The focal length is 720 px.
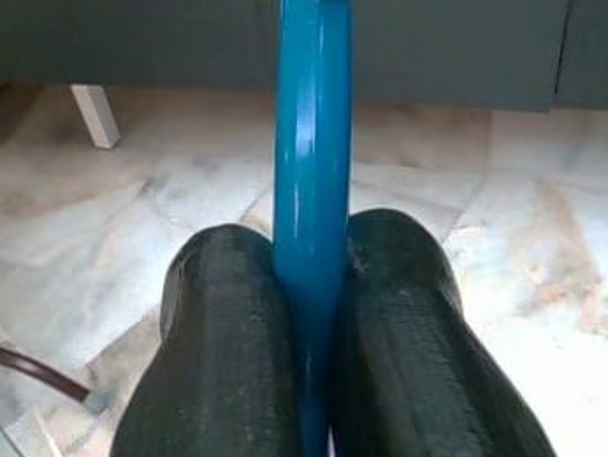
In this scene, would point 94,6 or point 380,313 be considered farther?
point 94,6

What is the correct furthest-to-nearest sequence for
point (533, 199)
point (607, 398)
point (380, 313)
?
point (533, 199)
point (607, 398)
point (380, 313)

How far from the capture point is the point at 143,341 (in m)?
0.996

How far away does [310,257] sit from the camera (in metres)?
0.081

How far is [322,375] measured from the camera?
84 mm

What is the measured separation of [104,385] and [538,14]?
0.715 m

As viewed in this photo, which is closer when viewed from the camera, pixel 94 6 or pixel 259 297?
pixel 259 297

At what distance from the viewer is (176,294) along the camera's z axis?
86mm

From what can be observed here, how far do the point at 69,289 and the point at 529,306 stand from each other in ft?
2.198

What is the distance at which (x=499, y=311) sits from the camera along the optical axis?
3.160ft

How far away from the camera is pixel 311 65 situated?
0.264 feet

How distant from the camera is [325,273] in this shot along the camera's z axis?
81mm

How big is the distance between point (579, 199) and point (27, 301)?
84.6 centimetres

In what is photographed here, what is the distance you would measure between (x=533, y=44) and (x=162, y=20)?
482mm

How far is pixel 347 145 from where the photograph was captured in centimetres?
8.3

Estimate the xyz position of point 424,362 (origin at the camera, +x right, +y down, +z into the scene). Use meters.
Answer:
(0.011, 0.012, 0.067)

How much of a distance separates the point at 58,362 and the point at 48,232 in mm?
278

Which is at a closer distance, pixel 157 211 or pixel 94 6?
pixel 94 6

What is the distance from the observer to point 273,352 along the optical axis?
0.229 ft

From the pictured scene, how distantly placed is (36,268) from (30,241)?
6.7 centimetres

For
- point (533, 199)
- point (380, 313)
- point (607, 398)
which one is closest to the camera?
point (380, 313)

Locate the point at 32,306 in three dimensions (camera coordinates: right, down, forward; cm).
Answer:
(-41.6, 12.1, 106.8)

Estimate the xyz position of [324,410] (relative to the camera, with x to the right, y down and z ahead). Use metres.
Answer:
(0.002, 0.021, 0.084)
